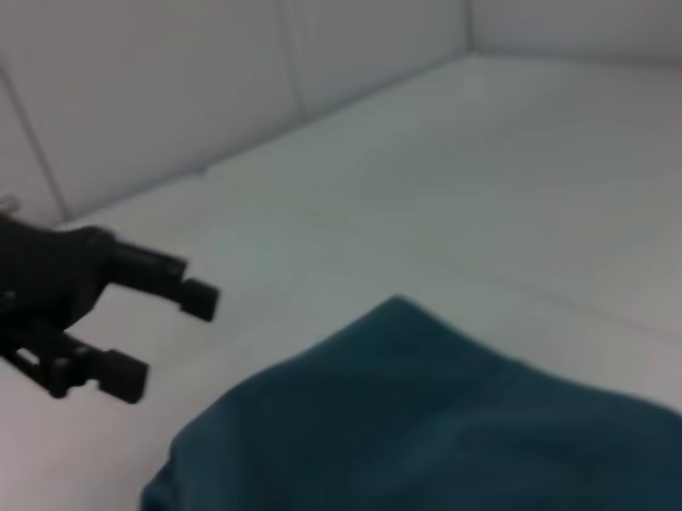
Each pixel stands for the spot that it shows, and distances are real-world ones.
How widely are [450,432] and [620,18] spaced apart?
0.823 metres

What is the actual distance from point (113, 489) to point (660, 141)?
0.622 m

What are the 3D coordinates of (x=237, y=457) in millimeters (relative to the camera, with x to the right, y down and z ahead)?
(-68, 123, 402)

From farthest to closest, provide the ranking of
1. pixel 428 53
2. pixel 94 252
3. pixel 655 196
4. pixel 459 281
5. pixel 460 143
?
1. pixel 428 53
2. pixel 460 143
3. pixel 655 196
4. pixel 459 281
5. pixel 94 252

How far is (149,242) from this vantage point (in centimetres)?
69.6

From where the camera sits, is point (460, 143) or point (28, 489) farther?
point (460, 143)

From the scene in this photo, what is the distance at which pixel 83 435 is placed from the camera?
0.446 metres

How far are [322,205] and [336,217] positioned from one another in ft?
0.118

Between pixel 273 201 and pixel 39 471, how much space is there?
1.272 feet

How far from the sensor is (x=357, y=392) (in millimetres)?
432

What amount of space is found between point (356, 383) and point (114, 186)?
21.35 inches

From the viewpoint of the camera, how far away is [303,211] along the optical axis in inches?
27.53

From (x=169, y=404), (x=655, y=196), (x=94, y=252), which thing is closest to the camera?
(x=94, y=252)

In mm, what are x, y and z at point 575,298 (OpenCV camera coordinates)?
(170, 30, 484)

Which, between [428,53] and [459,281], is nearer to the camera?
[459,281]

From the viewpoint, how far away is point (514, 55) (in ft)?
3.517

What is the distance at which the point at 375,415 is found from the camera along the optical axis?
41.3 cm

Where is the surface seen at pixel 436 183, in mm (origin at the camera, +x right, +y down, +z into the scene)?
(96, -81, 698)

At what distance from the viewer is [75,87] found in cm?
78.1

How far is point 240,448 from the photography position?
40.7 cm

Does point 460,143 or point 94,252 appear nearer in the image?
point 94,252

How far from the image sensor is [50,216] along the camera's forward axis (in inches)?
31.76
